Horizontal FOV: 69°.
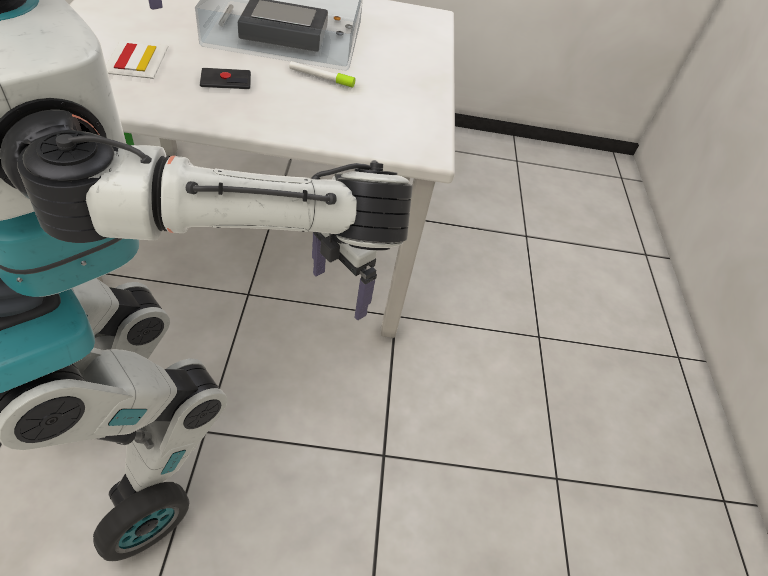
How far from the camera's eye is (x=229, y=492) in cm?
144.6

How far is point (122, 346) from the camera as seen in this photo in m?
1.258

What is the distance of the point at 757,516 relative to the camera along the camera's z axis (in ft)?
5.244

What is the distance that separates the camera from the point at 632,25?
2.286 meters

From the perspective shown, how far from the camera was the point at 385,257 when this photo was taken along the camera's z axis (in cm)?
206.2

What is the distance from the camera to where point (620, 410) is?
69.61 inches

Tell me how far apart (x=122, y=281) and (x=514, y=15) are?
1.839 meters

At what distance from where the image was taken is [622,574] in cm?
144.5

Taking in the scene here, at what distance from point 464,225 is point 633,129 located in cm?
107.7

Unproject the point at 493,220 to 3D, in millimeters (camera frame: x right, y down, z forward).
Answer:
(448, -276, 2278)

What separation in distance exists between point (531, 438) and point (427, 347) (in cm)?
42.4

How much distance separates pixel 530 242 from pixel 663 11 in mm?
1073

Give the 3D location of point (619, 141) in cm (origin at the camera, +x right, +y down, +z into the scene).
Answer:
(113.5, -70.6, 268.3)

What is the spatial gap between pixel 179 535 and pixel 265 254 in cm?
96.4

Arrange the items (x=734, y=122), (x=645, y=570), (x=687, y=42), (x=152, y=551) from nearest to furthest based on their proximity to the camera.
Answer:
1. (x=152, y=551)
2. (x=645, y=570)
3. (x=734, y=122)
4. (x=687, y=42)

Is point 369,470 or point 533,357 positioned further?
point 533,357

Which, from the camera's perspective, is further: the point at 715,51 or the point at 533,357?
the point at 715,51

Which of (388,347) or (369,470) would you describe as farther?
(388,347)

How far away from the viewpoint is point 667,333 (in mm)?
2006

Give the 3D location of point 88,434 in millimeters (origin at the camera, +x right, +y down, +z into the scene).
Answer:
(-502, 249, 946)

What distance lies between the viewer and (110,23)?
1482 mm

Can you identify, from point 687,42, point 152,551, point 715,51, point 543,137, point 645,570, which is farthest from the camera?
point 543,137

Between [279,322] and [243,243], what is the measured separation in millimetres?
379
